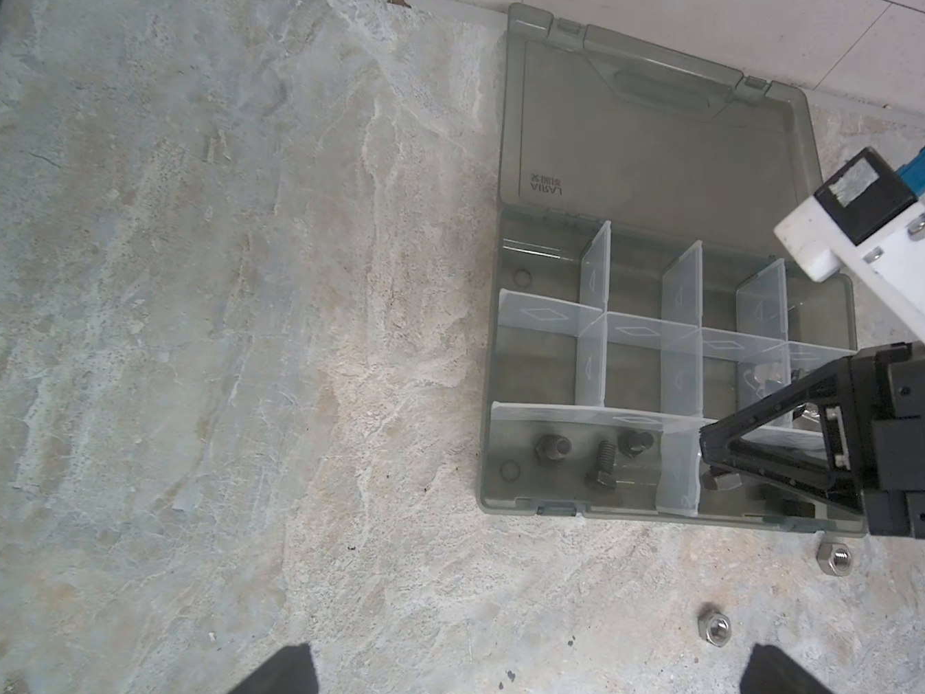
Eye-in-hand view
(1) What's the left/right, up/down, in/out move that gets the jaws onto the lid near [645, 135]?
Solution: 11.2 centimetres to the right, then 10.4 centimetres up, then 41.6 centimetres forward
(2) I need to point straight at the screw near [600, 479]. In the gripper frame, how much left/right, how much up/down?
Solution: 5.4 centimetres to the right, then 10.8 centimetres down
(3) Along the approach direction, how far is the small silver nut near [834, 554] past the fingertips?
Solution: 22.7 centimetres
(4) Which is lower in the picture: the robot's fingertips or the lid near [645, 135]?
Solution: the robot's fingertips
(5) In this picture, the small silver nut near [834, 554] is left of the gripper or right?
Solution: right
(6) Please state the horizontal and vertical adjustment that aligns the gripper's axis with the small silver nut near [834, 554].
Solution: 25.8 centimetres to the right, then 18.9 centimetres down
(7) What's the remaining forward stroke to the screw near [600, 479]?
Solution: 21.4 centimetres
